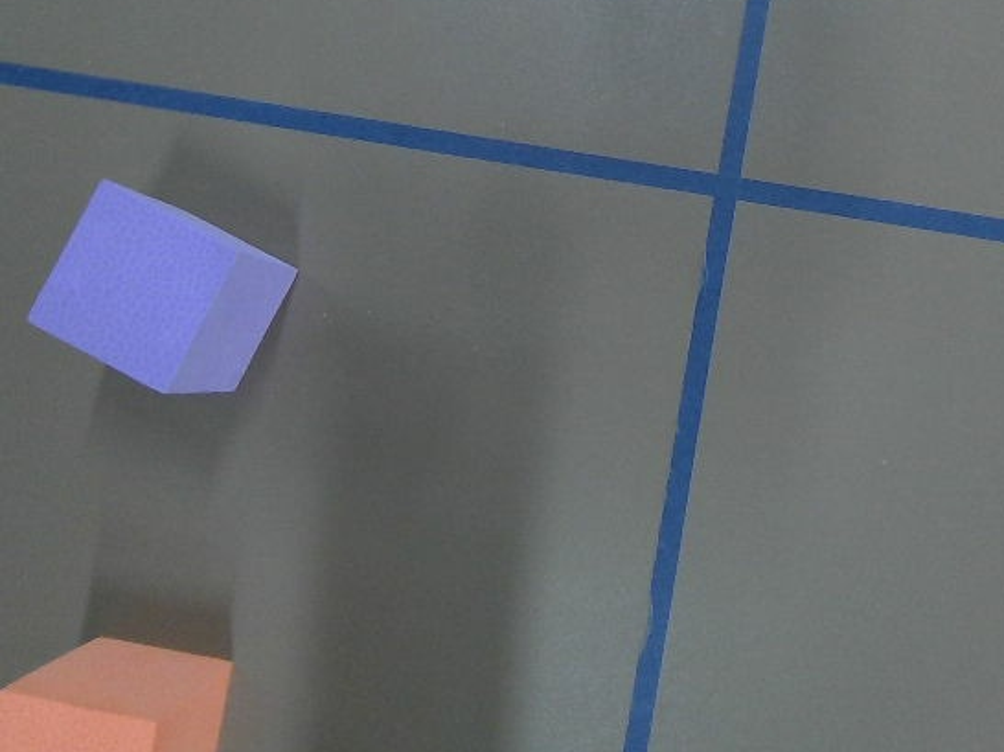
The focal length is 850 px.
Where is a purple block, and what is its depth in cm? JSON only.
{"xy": [153, 289], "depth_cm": 31.7}
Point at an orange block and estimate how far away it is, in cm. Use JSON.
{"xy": [116, 703], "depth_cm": 31.7}
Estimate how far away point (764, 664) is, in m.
0.37
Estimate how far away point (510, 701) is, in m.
0.37
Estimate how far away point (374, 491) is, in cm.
37.4
